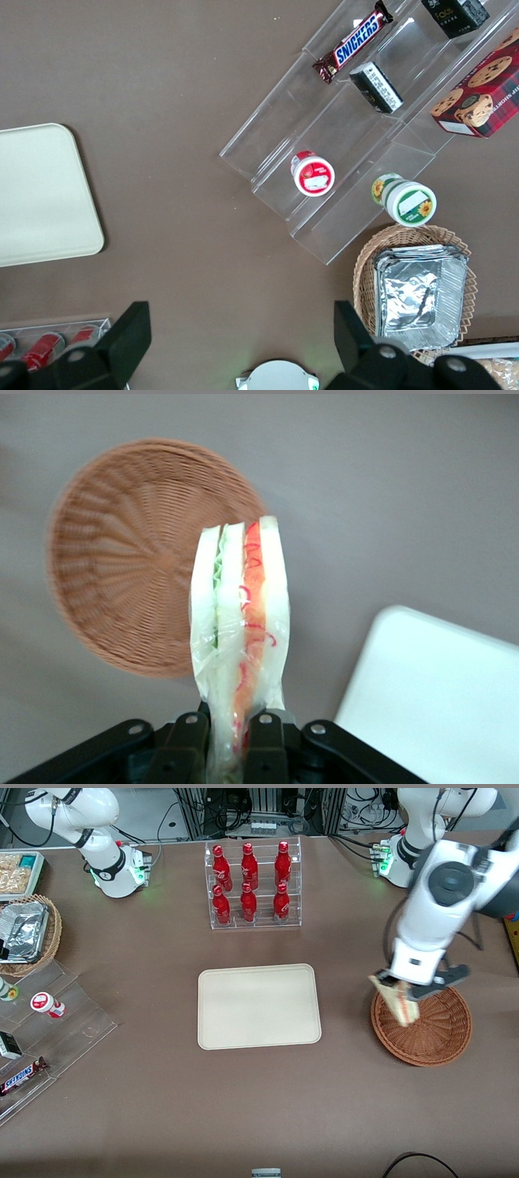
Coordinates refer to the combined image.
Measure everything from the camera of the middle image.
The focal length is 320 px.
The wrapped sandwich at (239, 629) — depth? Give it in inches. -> 5.8 in.
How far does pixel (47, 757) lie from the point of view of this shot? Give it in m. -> 0.479 m.
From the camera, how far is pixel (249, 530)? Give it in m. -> 0.184 m.
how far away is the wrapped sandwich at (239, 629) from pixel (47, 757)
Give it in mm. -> 516 mm.
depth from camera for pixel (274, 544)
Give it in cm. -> 17.4 cm.
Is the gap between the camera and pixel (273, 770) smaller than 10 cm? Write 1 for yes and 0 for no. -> 1
